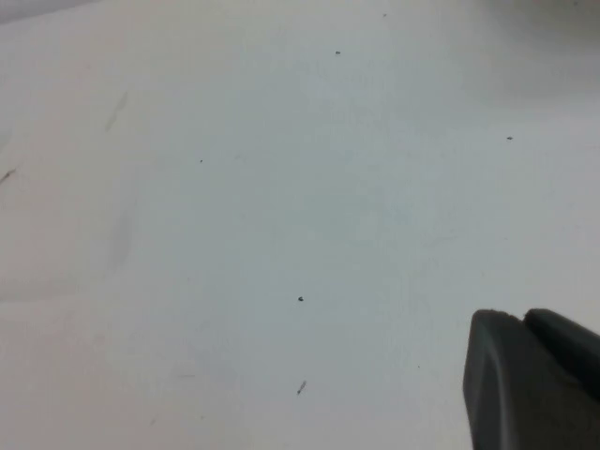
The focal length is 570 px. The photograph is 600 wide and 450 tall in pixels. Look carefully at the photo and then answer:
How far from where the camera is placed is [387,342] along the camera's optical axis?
26.3 cm

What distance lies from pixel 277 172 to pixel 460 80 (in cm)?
15.2

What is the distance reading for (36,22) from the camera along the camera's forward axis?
701mm

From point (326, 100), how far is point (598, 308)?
248mm

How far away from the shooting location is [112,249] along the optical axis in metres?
0.353

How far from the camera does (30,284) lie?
0.346m

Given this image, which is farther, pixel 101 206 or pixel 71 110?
pixel 71 110

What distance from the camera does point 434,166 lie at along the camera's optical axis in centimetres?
34.8

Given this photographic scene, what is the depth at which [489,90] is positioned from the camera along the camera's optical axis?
0.395 m

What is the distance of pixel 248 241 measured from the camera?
1.092 feet

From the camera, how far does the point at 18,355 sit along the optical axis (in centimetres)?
30.5

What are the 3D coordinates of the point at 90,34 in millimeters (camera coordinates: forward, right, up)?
(633, -227, 225)

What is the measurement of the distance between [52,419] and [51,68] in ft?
1.405

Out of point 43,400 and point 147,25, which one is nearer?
point 43,400

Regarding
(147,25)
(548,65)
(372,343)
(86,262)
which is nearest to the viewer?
(372,343)

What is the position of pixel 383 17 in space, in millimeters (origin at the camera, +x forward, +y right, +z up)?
(513, 78, 198)

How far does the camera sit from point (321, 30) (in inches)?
20.46

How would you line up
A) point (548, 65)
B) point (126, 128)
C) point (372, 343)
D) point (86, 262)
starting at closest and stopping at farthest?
point (372, 343) → point (86, 262) → point (548, 65) → point (126, 128)

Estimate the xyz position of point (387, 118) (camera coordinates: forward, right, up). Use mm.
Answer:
(396, 63, 83)

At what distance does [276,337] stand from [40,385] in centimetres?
12.1

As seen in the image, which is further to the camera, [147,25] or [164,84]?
[147,25]

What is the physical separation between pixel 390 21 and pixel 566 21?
143 mm

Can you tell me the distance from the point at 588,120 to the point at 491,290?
0.490ft
